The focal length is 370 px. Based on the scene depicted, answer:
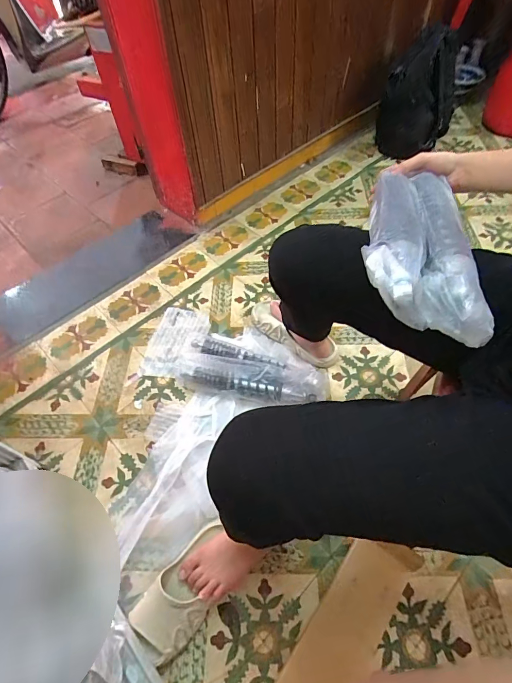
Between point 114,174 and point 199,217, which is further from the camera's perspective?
point 114,174

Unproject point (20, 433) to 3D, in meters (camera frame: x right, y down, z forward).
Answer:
(-0.590, 0.231, 0.926)

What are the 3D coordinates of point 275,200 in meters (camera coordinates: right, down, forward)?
(0.075, -0.535, 1.402)

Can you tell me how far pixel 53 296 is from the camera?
1189 mm

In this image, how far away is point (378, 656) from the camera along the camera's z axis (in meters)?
0.657

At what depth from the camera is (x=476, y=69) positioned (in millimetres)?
1701

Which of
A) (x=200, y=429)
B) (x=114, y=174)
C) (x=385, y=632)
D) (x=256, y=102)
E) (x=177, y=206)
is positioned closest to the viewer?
(x=385, y=632)

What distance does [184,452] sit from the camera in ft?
2.804

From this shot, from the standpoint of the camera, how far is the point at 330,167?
149.8cm

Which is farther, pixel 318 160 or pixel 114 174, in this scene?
pixel 114 174

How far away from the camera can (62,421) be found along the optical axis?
948 mm

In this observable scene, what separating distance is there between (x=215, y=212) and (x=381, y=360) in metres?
0.785

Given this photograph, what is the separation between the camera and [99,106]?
222.7cm

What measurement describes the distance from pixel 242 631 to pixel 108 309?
904 mm

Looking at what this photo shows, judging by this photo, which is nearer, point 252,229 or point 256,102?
point 256,102

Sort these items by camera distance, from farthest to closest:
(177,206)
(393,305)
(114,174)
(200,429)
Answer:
(114,174), (177,206), (200,429), (393,305)

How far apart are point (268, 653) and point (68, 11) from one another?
222.9 centimetres

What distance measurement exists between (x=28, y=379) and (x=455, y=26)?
1.966m

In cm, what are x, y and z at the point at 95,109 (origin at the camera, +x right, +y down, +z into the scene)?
(-96.7, -139.9, 222.5)

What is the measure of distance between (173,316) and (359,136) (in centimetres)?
115.3

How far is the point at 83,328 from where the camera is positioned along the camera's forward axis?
3.631ft

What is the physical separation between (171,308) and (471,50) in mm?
1780

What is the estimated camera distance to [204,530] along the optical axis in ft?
2.518
